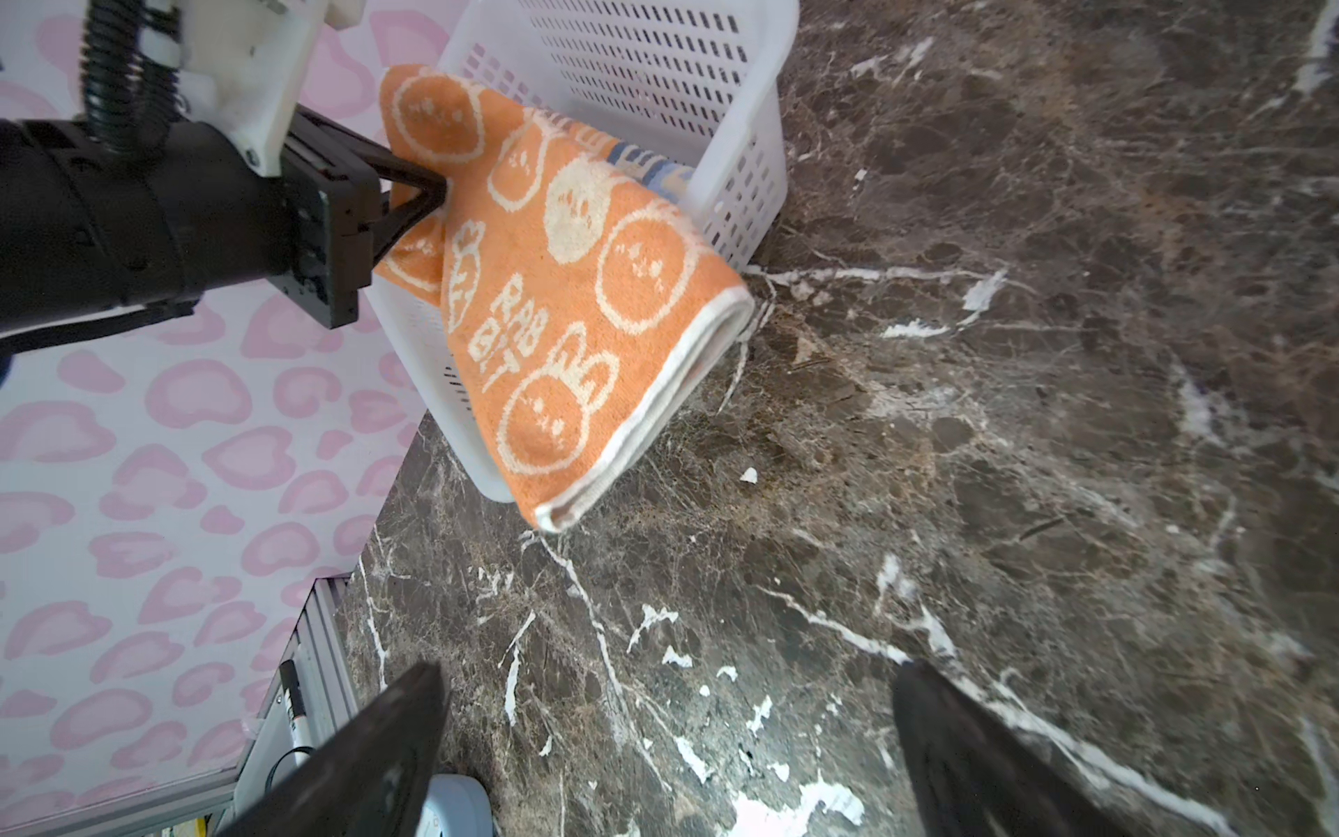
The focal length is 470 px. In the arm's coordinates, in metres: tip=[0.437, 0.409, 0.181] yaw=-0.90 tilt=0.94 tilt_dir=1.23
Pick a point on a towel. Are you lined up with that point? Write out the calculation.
Towel: pixel (593, 306)
Going straight down, the gripper lands at: (868, 617)
Gap right in the image ≈ -0.075 m
Gap up in the image ≈ 0.127 m
Image right, in the arm's axes = (cos(yaw), sin(yaw)) = (cos(-0.90), sin(-0.90)) = (0.622, -0.783)
Image up, in the arm's axes = (-sin(yaw), cos(yaw)) = (0.783, 0.622)
Move = gap right · image right + gap up · image up = -0.075 · (0.622, -0.783) + 0.127 · (0.783, 0.622) = (0.053, 0.138) m
Goal = tip + move = (0.437, 0.409) + (0.053, 0.138) = (0.490, 0.547) m
Distance to move = √(0.053² + 0.138²) = 0.148 m
Lined up (within 0.02 m)? 0.148 ≥ 0.02, so no
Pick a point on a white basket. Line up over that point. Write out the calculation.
White basket: pixel (662, 74)
Going straight down, the gripper lands at: (868, 617)
Gap right in the image ≈ -0.075 m
Gap up in the image ≈ 0.308 m
Image right, in the arm's axes = (cos(yaw), sin(yaw)) = (cos(-0.90), sin(-0.90)) = (0.622, -0.783)
Image up, in the arm's axes = (-sin(yaw), cos(yaw)) = (0.783, 0.622)
Move = gap right · image right + gap up · image up = -0.075 · (0.622, -0.783) + 0.308 · (0.783, 0.622) = (0.195, 0.250) m
Goal = tip + move = (0.437, 0.409) + (0.195, 0.250) = (0.632, 0.659) m
Distance to move = √(0.195² + 0.250²) = 0.317 m
Lined up before the move (within 0.02 m)? 0.317 ≥ 0.02, so no
